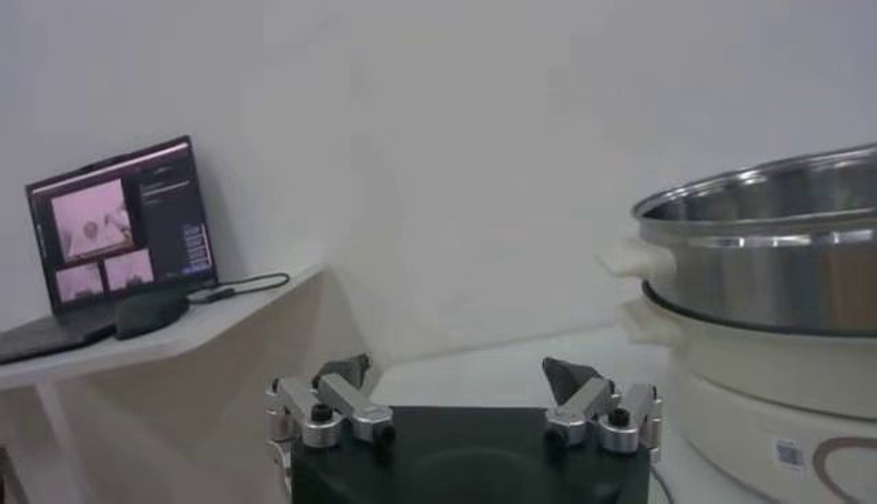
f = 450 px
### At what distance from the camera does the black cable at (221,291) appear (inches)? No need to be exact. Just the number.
25

